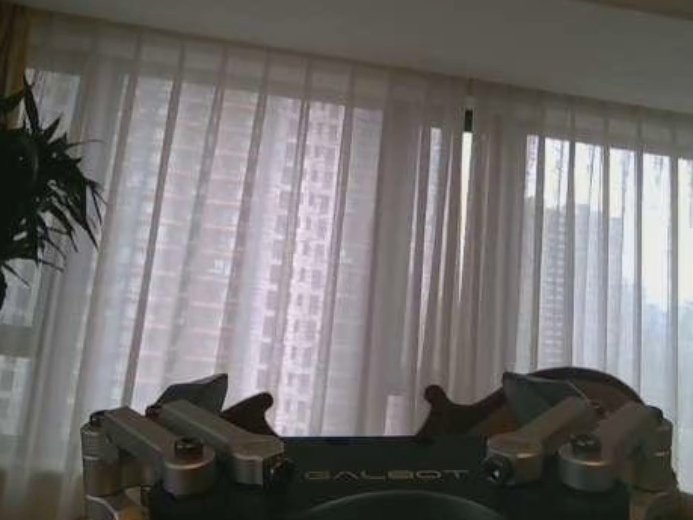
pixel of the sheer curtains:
(379,257)
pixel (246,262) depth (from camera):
2.54 m.
